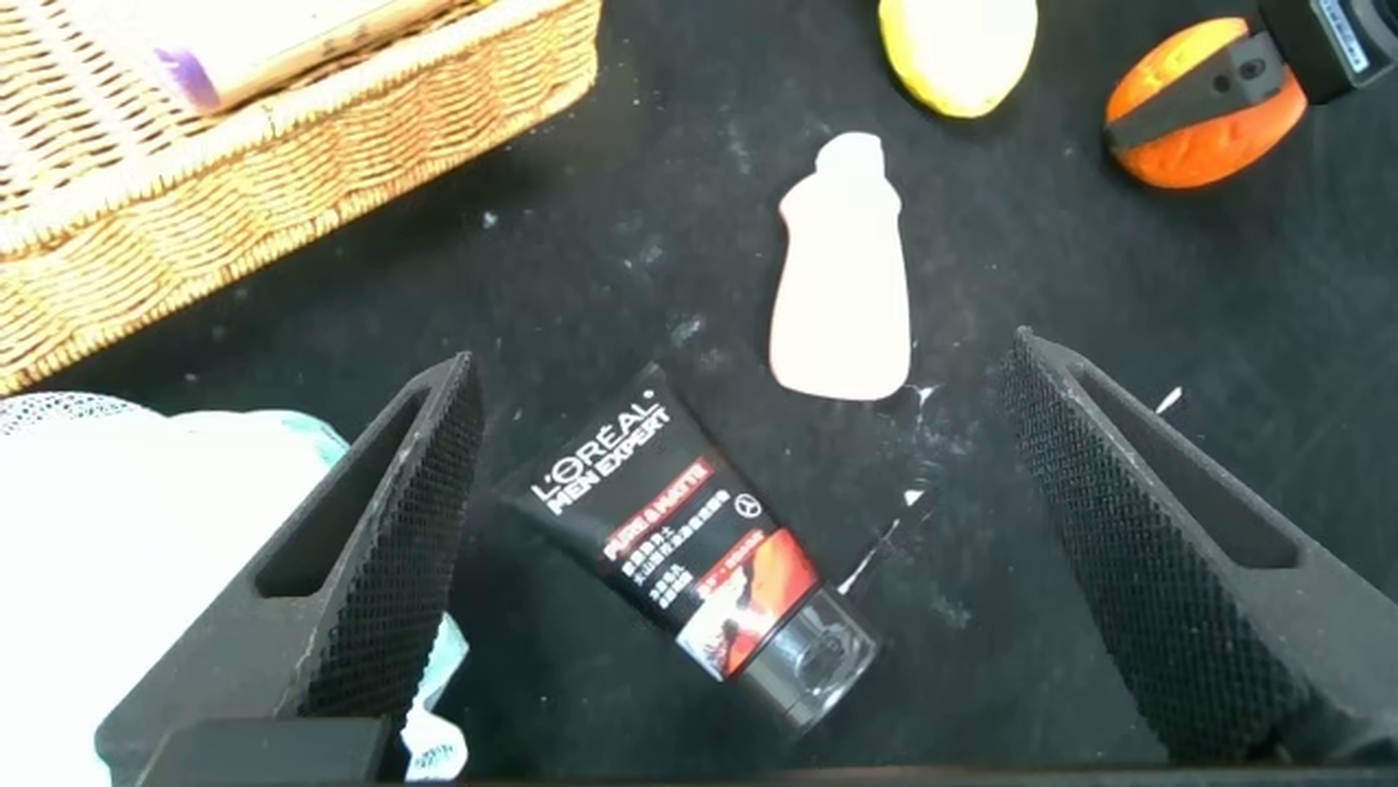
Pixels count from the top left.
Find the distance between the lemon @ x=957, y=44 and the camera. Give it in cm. around 31.1 centimeters
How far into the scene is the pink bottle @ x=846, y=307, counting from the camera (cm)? around 27.0 centimeters
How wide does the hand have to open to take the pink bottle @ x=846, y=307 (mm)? around 51 millimeters
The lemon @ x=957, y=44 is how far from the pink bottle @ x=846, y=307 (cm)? around 14.2 centimeters
